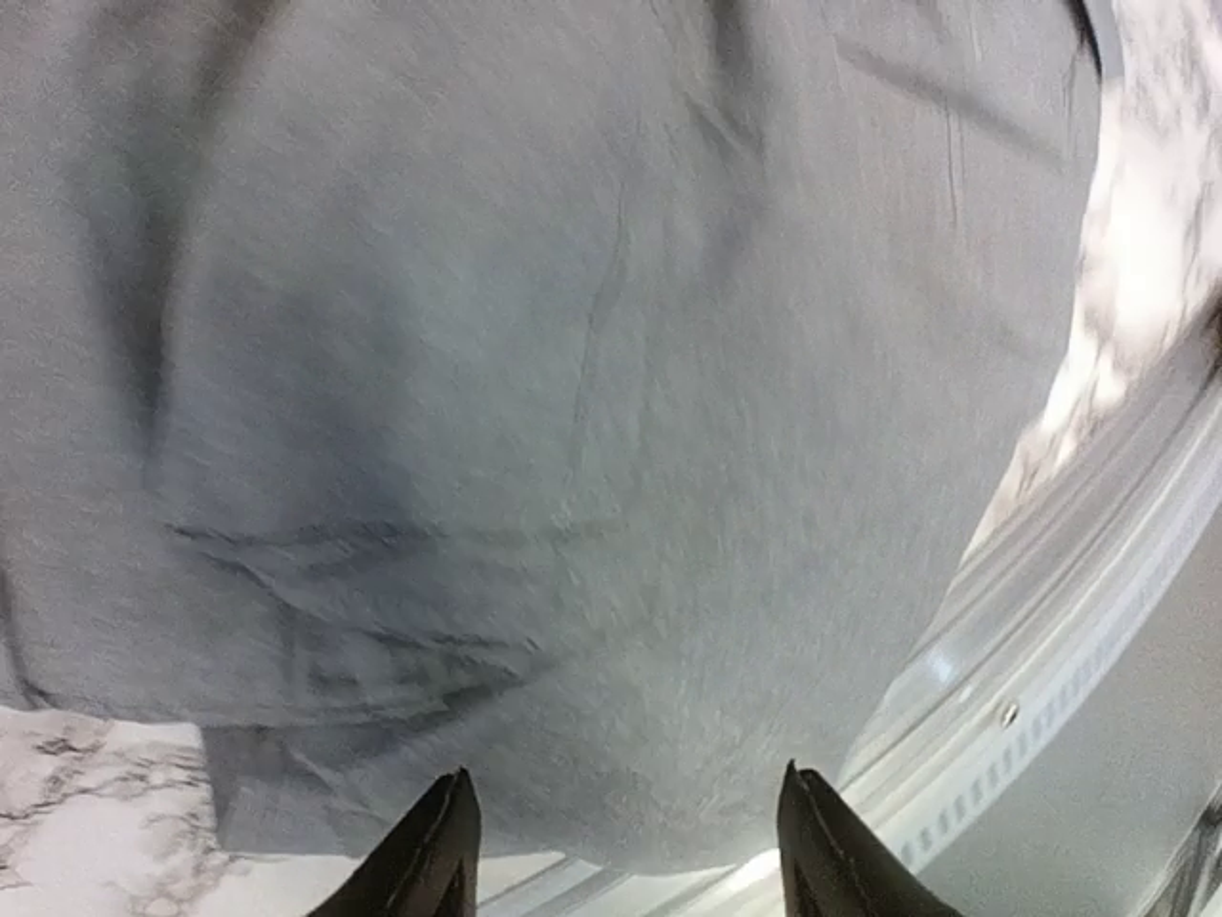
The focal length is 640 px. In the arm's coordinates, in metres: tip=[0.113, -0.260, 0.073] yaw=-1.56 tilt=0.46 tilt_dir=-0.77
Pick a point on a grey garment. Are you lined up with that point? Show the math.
Grey garment: at (524, 396)
Spot straight below the gripper: (540, 657)
Gap right in the picture ≈ -0.001 m
Gap up in the picture ≈ 0.065 m
Picture right, in the arm's axes = (cos(yaw), sin(yaw)) = (cos(-1.56), sin(-1.56)) = (0.011, -1.000)
Picture up, in the arm's axes = (-sin(yaw), cos(yaw)) = (1.000, 0.011)
Move = gap right * picture right + gap up * picture up = -0.001 * (0.011, -1.000) + 0.065 * (1.000, 0.011) = (0.065, 0.002) m
New position = tip + move = (0.113, -0.260) + (0.065, 0.002) = (0.178, -0.258) m
Length of the move = sqrt(0.065^2 + 0.002^2) = 0.065 m
Lined up (within 0.02 m)? 0.065 >= 0.02, so no
